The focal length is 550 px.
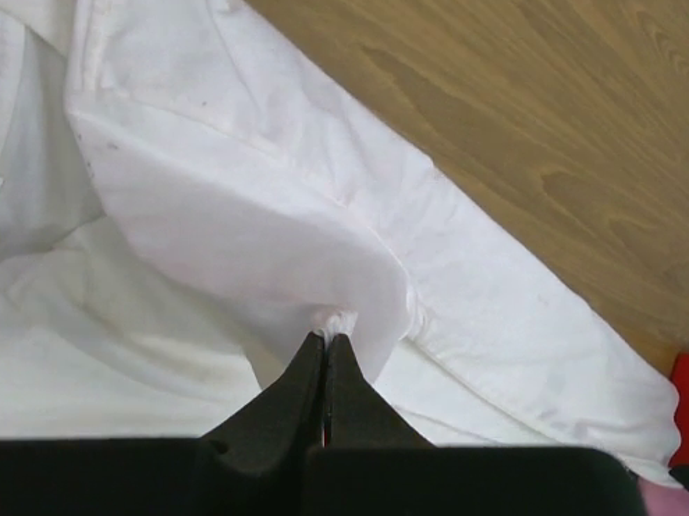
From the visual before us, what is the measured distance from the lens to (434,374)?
384mm

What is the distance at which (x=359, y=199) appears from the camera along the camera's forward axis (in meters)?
0.315

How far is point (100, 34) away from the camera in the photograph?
0.758 ft

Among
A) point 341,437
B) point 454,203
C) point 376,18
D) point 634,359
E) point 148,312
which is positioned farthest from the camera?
point 634,359

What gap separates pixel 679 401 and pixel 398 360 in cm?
41.5

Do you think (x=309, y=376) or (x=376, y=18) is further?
(x=376, y=18)

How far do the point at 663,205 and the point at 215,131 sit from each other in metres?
0.472

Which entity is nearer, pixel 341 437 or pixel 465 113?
pixel 341 437

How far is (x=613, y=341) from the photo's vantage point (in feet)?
1.657

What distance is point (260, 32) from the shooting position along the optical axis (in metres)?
0.275

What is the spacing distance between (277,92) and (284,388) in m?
0.211

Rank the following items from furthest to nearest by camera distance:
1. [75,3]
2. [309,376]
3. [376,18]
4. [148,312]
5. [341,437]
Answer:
1. [376,18]
2. [148,312]
3. [75,3]
4. [309,376]
5. [341,437]

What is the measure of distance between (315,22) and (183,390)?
0.208m

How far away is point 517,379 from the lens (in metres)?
0.436

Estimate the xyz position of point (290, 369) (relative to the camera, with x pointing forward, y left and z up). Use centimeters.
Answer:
(11.5, 1.2, -2.4)

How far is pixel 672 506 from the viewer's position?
0.538 metres

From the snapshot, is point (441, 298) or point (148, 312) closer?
point (148, 312)

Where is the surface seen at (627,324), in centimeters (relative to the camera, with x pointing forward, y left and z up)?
(53.4, -28.1, -6.6)

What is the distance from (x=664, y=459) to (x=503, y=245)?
35.3 centimetres

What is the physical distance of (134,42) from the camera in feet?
0.786

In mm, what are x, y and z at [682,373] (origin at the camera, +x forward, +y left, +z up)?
(599, -380, -130)

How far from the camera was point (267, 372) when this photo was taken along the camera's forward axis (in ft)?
0.945

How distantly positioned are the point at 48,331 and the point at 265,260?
3.93 inches
